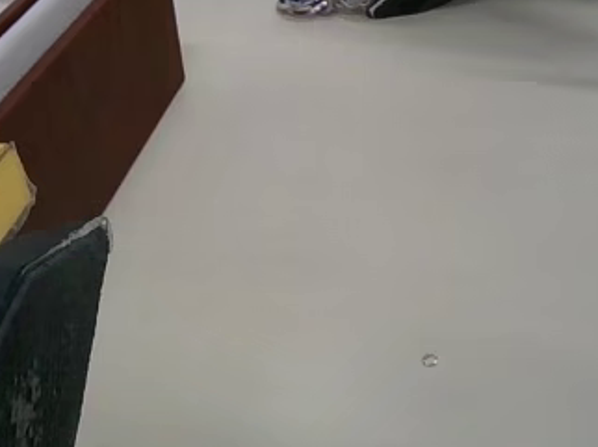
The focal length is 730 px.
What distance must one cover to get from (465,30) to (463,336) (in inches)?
5.06

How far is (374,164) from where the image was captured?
0.662 feet

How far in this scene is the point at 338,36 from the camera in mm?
250

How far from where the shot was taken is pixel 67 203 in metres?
0.173

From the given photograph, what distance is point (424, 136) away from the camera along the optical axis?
0.209 metres

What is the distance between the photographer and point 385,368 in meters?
0.155

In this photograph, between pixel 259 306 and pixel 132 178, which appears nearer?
pixel 259 306

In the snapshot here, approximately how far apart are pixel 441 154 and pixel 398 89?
0.033 meters

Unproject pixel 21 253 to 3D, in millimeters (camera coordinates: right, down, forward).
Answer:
(-30, 3, 80)

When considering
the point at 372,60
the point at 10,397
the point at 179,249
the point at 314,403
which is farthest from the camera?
the point at 372,60

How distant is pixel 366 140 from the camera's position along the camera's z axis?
0.210 m

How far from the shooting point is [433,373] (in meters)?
0.154

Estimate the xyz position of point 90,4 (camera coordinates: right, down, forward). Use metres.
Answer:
(-0.051, -0.053, 0.175)

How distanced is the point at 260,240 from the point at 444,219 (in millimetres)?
46

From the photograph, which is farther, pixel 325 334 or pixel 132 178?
pixel 132 178

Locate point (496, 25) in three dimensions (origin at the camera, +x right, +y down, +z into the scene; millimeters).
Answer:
(69, -69, 250)

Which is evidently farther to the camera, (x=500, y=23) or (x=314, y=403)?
(x=500, y=23)

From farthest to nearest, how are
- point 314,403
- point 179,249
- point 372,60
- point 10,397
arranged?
point 372,60 > point 179,249 > point 314,403 > point 10,397

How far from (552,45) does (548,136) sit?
0.049 meters

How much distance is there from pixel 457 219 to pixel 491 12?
0.352ft

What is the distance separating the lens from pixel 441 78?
0.229m

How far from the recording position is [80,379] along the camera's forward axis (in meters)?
0.090
